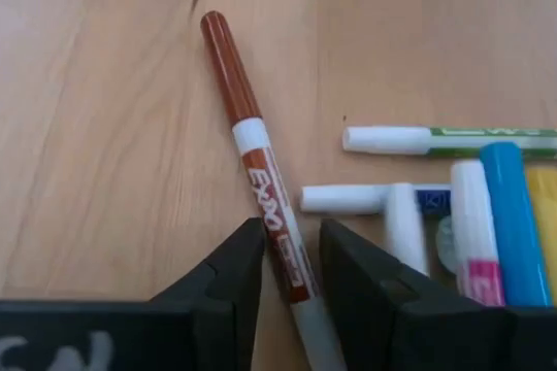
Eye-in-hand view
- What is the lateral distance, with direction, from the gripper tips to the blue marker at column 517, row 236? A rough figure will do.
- right by 0.06 m
